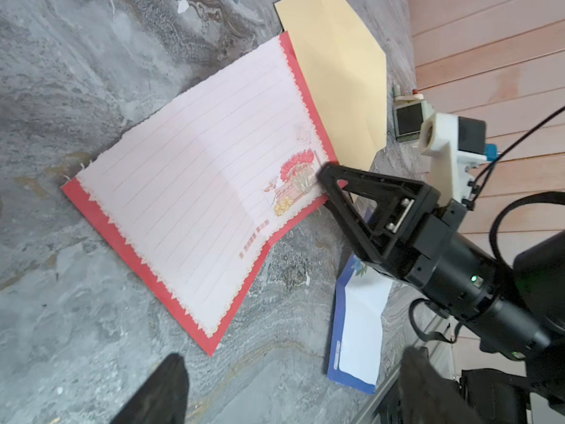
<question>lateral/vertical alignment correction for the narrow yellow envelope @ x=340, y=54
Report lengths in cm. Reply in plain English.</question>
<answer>5.5 centimetres to the right and 3.5 centimetres up in the gripper's frame.</answer>
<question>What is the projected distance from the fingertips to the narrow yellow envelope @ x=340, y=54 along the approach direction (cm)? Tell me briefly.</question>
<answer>That'd be 35.8 centimetres.</answer>
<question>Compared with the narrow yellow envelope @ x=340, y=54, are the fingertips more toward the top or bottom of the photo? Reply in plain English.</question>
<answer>The fingertips are nearer the bottom of the photo than the narrow yellow envelope @ x=340, y=54.</answer>
